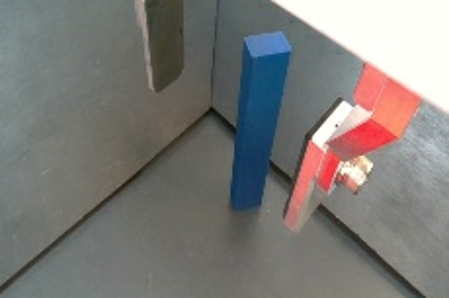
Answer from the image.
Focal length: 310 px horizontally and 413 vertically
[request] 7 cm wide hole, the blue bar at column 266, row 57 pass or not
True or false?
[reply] true
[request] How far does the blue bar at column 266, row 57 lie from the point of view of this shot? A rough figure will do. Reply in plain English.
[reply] The estimated depth of the blue bar at column 266, row 57 from the camera is 23 cm.
